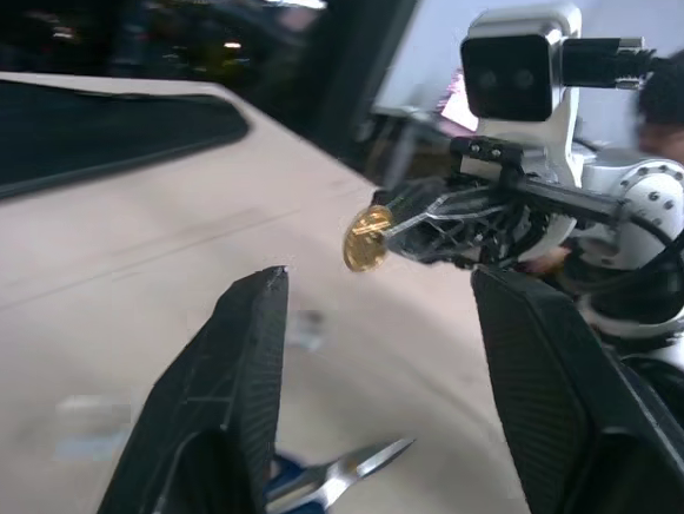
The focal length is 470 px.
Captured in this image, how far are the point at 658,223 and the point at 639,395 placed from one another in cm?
25.6

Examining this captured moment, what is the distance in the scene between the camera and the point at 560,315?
0.072 meters

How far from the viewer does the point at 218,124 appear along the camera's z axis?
0.670 m

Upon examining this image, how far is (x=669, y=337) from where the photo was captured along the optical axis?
0.307m

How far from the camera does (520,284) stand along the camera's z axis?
83 mm

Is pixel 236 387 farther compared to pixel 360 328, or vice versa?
pixel 360 328

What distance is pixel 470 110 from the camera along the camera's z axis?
22.7 cm

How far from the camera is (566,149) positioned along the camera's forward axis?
21.3cm

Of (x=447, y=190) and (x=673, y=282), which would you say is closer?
(x=447, y=190)

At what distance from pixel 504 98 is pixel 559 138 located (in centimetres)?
3.1

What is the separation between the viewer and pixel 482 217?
18.6 cm

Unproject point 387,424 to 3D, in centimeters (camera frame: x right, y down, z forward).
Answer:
(3.5, 12.7, 35.1)

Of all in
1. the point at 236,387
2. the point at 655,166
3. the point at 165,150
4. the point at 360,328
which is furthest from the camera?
the point at 165,150

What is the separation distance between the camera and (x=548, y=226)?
21.4 cm

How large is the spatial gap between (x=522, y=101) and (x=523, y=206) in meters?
0.048

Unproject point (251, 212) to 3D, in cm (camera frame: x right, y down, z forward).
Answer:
(-10.4, -5.1, 53.1)

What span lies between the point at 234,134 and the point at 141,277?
36.4cm

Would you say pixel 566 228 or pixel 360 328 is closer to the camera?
pixel 566 228

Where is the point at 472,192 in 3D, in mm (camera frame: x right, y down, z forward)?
(53, -26, 188)

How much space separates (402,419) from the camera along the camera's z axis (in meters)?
0.361

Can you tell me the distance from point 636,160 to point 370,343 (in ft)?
0.823

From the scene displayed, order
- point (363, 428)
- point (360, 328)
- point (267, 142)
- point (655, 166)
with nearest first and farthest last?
point (655, 166) → point (363, 428) → point (360, 328) → point (267, 142)
